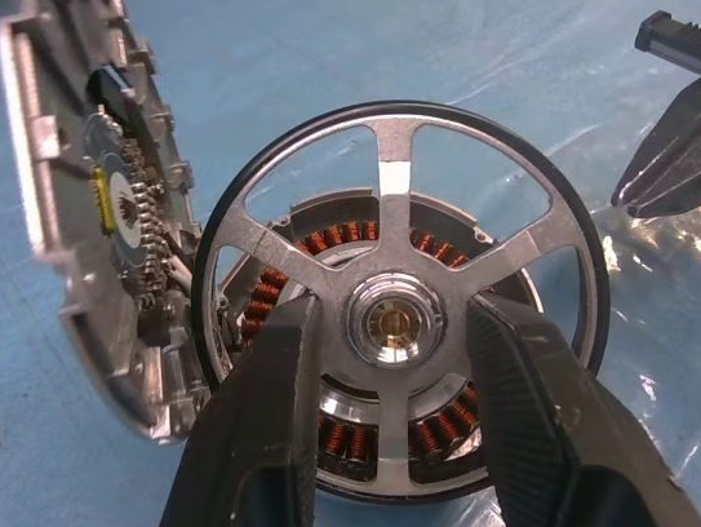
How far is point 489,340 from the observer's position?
0.270ft

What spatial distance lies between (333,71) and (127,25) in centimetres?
17.6

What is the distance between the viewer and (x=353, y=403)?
0.390 ft

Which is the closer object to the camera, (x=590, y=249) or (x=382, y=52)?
(x=590, y=249)

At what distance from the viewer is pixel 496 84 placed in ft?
0.913

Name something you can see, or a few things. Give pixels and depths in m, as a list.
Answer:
- rotor (399, 304): 0.097 m

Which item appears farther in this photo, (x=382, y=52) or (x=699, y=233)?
(x=382, y=52)

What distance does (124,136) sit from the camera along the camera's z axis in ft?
0.342

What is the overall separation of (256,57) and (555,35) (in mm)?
182

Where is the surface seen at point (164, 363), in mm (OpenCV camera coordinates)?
(-33, 18, 91)

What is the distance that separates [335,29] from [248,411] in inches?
11.85

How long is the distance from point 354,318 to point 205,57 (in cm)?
25.0

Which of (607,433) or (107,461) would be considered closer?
(607,433)

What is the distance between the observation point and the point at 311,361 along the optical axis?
0.077 meters

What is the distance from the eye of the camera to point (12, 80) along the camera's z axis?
2.88 inches

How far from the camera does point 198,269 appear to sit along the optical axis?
9.9cm

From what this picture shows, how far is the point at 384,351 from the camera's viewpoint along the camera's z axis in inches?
3.85

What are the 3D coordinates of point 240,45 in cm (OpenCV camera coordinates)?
(-6.5, -13.0, 30.2)
